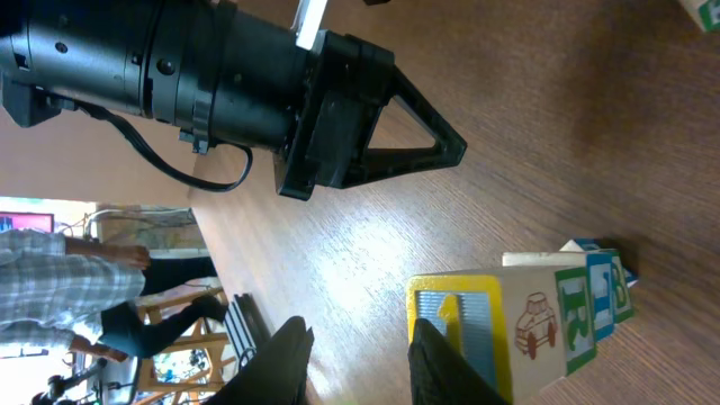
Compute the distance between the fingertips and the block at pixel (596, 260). 9.6 cm.
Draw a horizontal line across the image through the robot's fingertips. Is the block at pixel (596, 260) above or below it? Above.
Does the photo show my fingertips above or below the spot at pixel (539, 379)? Above.
